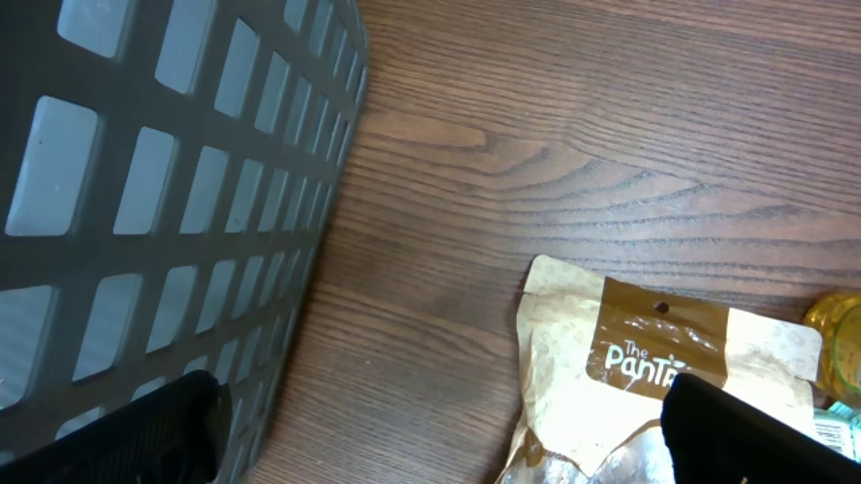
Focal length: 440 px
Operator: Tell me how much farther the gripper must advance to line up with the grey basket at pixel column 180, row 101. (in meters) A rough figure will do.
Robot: 0.05 m.
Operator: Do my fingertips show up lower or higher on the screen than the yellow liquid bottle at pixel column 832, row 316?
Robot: Lower.
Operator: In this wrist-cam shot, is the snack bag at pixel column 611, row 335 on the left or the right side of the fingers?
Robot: Right.
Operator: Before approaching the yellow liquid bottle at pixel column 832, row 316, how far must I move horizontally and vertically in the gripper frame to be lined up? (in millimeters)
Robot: Right by 214 mm / down by 64 mm.
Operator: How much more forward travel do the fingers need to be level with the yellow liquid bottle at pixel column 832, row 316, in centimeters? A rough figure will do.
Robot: 12 cm.
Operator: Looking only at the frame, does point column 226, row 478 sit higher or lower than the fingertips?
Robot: Lower.
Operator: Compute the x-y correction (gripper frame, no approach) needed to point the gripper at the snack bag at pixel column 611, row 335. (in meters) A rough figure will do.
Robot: Right by 0.10 m / down by 0.08 m.
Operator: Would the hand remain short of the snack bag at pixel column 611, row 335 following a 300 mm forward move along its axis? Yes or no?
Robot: No.
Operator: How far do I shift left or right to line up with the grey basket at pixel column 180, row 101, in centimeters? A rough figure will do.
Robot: Left by 6 cm.
